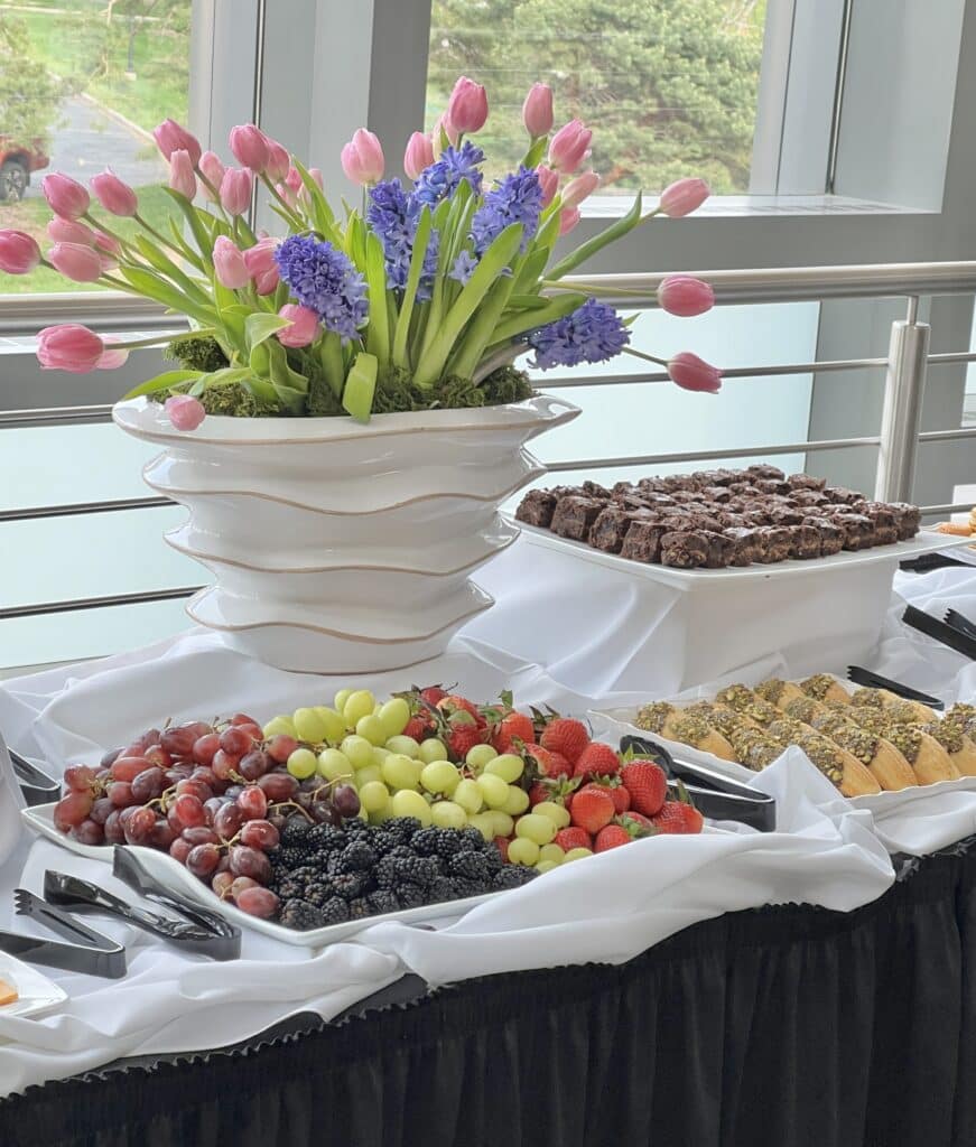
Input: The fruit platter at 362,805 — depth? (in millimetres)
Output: 1818 millimetres.
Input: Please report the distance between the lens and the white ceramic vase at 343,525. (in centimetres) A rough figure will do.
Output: 207 centimetres.
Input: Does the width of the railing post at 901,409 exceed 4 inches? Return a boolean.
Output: False
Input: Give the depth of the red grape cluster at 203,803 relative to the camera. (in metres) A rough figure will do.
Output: 1.79 metres.
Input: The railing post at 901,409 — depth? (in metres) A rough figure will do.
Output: 3.14 metres.
